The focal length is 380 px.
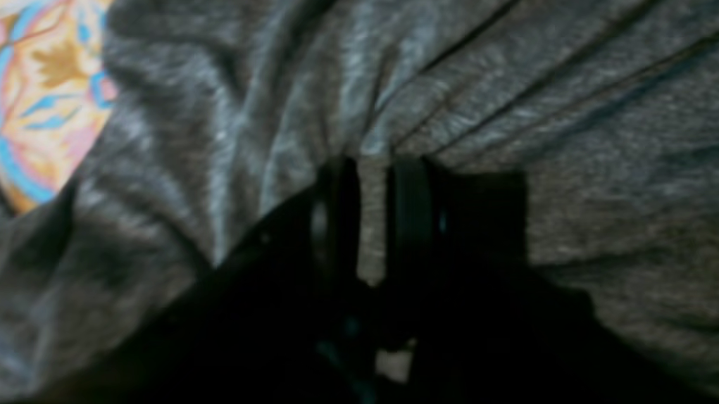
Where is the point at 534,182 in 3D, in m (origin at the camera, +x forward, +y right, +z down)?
(0.100, 0.047, -0.005)

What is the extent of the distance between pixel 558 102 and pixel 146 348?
0.336ft

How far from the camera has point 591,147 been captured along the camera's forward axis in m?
0.097

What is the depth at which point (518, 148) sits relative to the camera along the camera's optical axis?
0.099 m

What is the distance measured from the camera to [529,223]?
0.329ft

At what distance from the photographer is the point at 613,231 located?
0.317 ft

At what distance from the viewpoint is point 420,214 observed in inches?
3.41

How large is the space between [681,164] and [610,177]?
18 mm

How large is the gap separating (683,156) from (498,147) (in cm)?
4.8

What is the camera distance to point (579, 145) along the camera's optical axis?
97 mm

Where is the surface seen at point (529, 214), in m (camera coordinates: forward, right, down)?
(0.100, 0.046, 0.003)

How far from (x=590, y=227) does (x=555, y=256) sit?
0.038 ft

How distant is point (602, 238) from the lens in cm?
9.7

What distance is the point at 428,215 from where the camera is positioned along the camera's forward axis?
0.087 meters

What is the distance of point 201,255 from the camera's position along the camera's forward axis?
0.390 ft

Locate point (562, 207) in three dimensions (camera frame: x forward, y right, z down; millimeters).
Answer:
(99, 54, 1)
